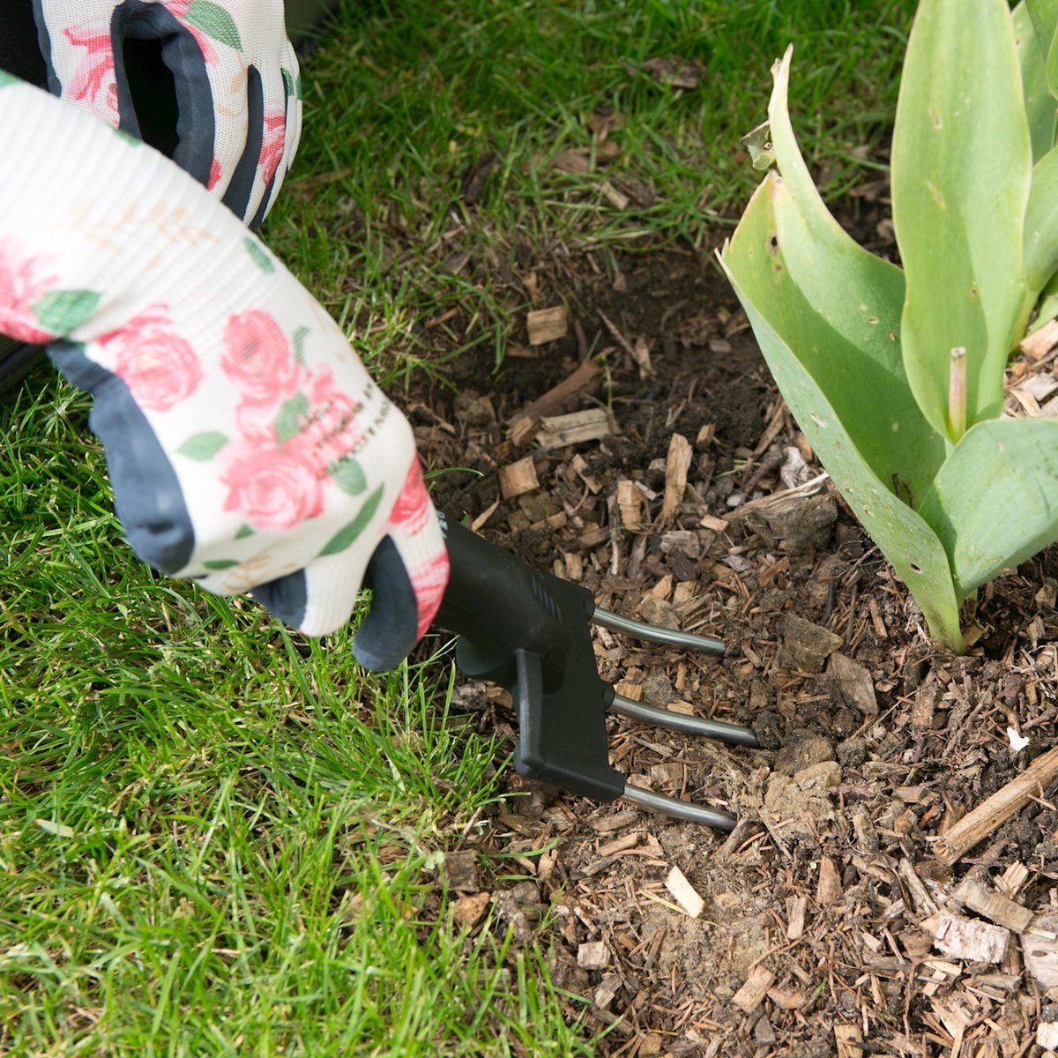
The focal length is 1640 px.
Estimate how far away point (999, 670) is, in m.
0.55
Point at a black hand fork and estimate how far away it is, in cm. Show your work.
Pixel: (560, 672)
Endpoints: (443, 517), (718, 827)
Span in the image = sqrt((718 - 443)^2 + (827 - 517)^2) = 414 px
True span: about 13.2 cm
Distance from the camera = focal length * true span / span in the image = 1640 * 13.2 / 414 = 52.3 cm
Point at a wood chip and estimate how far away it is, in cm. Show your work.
Pixel: (675, 476)
Endpoints: (666, 524), (681, 434)
Span in the image = sqrt((681 - 666)^2 + (524 - 434)^2) = 91 px
True span: about 3.5 cm
Distance from the camera = focal length * true span / span in the image = 1640 * 3.5 / 91 = 63.1 cm
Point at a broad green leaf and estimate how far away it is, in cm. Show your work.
Pixel: (818, 411)
Endpoints: (746, 212), (953, 647)
Span in the image = sqrt((953 - 746)^2 + (647 - 212)^2) = 482 px
True span: about 14.3 cm
Distance from the camera = focal length * true span / span in the image = 1640 * 14.3 / 482 = 48.7 cm
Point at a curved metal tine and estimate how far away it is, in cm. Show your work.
Pixel: (684, 723)
Endpoints: (610, 704), (760, 744)
Span in the image = sqrt((760 - 610)^2 + (744 - 704)^2) = 155 px
True span: about 5.2 cm
Distance from the camera = focal length * true span / span in the image = 1640 * 5.2 / 155 = 55.0 cm
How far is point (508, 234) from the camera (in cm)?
69.6
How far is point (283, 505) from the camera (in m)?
0.42
